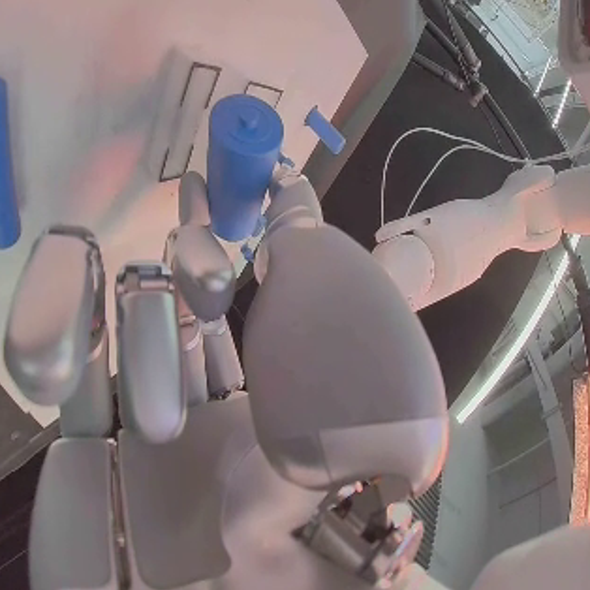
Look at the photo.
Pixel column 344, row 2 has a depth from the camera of 15.1 cm.
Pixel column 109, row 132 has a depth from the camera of 7.8 cm.
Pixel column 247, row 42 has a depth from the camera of 10.8 cm.
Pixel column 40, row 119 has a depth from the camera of 4.8 cm.
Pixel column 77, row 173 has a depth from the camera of 7.6 cm.
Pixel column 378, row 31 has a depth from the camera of 24.5 cm.
